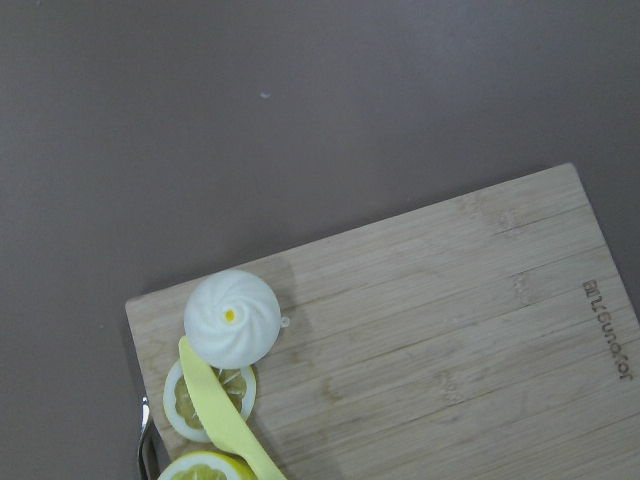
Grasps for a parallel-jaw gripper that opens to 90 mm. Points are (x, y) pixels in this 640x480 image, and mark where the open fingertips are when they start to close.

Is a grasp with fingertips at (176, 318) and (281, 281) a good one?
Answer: Yes

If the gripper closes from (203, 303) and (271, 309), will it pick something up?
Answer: No

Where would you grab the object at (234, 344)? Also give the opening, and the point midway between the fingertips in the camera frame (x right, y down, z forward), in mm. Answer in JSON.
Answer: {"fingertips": [[220, 384], [251, 256]], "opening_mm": 82, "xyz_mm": [-53, 48, 295]}

